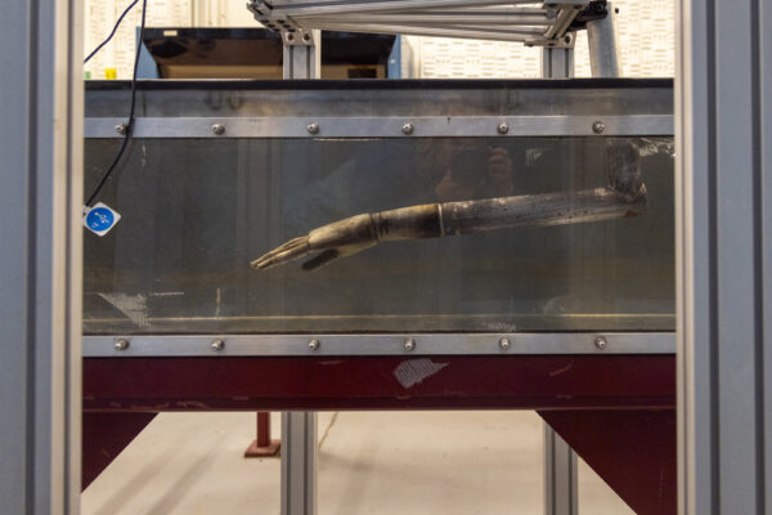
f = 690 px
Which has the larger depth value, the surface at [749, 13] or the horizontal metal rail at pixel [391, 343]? horizontal metal rail at pixel [391, 343]
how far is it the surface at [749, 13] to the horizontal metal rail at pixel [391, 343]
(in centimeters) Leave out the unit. 61.0
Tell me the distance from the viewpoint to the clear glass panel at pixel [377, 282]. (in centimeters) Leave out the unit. 105.0
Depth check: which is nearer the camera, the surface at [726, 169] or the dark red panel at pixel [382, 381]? surface at [726, 169]
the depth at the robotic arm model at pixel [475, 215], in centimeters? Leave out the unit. 102.8
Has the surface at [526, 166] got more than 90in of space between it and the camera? no
